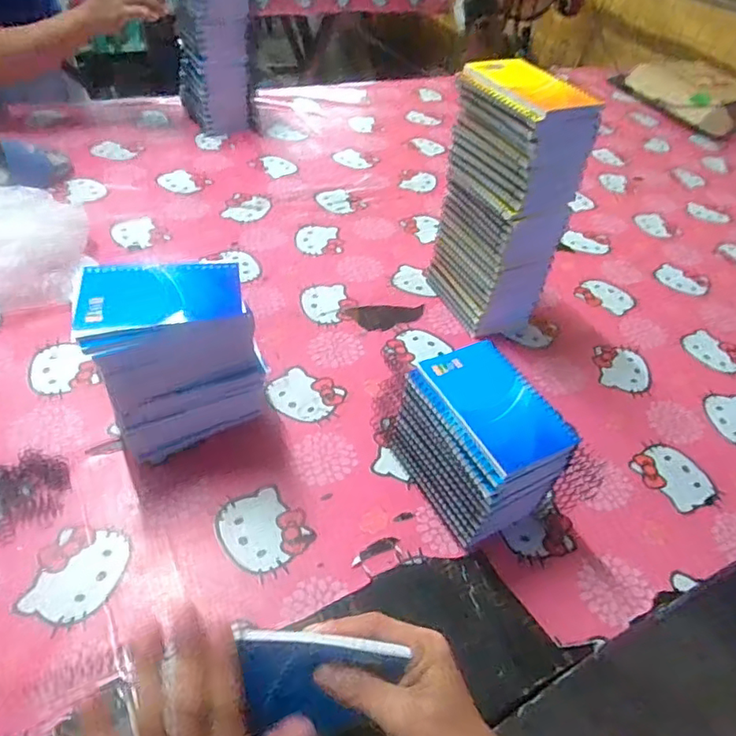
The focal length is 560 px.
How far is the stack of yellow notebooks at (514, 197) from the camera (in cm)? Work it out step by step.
Endpoints: (521, 58), (478, 338)
Actual size ≈ 34.3 cm
Size in pixels = √((521 - 478)² + (338 - 58)²) = 283 px
Distance = focal length × actual size / size in pixels = 560 × 34.3 / 283 = 67.9 cm
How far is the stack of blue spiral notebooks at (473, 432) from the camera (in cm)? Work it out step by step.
Endpoints: (419, 363), (536, 507)
Actual size ≈ 17.3 cm
Size in pixels = √((536 - 419)² + (507 - 363)²) = 186 px
Distance = focal length × actual size / size in pixels = 560 × 17.3 / 186 = 52.1 cm
